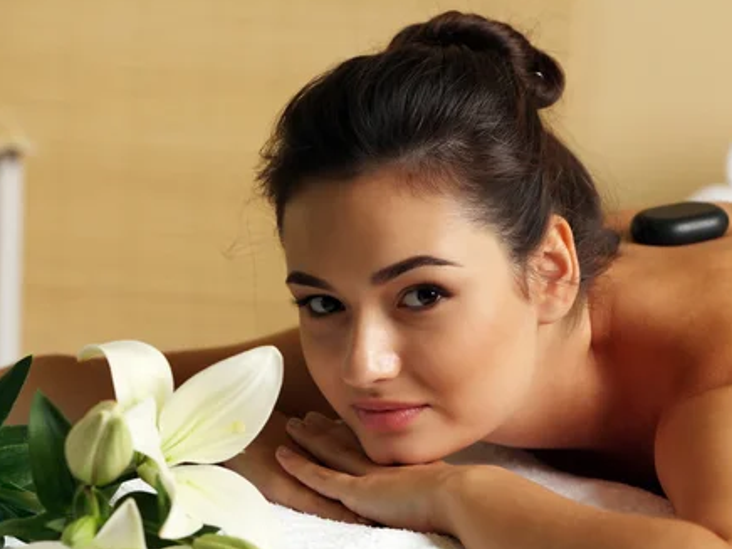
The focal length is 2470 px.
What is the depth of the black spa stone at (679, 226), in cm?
156.0
